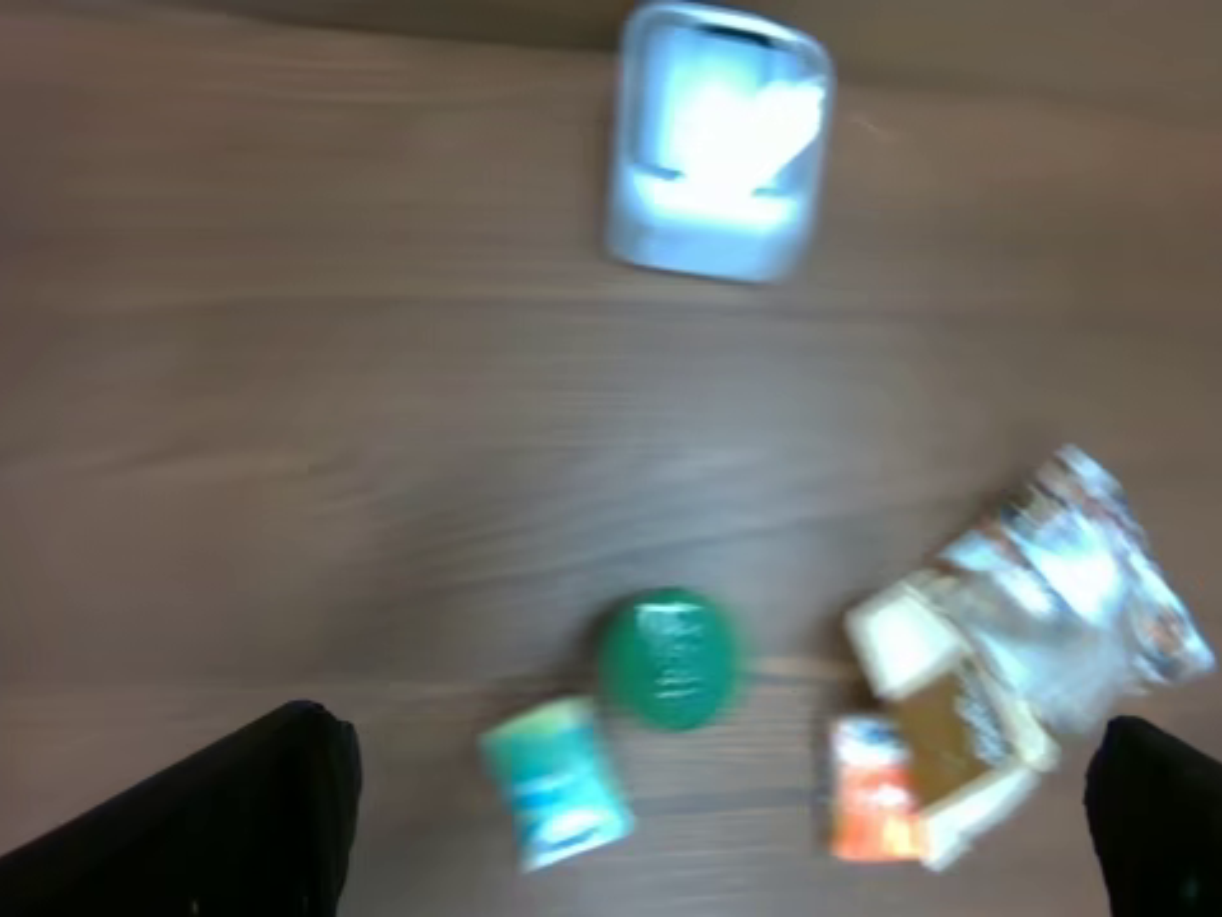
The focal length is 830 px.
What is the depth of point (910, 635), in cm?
43.1
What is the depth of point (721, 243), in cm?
46.5
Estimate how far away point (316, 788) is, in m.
0.091
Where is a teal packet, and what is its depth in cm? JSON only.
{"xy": [543, 747], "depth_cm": 41.4}
